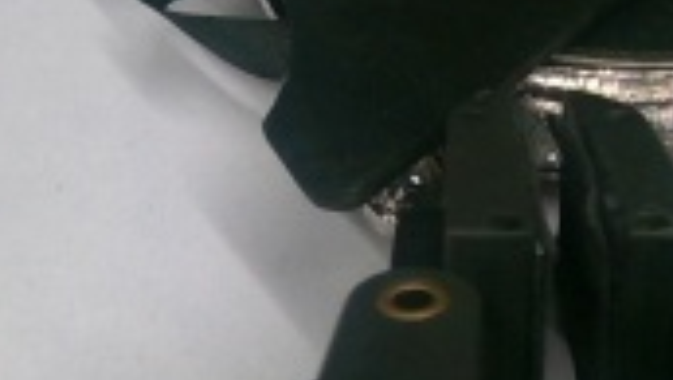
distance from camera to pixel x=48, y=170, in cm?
12.2 centimetres
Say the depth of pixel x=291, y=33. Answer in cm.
10.0 centimetres
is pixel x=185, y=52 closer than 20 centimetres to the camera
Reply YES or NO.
YES
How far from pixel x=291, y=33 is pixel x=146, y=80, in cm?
3.4 centimetres
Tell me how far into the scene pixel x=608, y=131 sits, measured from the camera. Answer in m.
0.086 metres
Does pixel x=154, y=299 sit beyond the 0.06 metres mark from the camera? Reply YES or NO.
YES
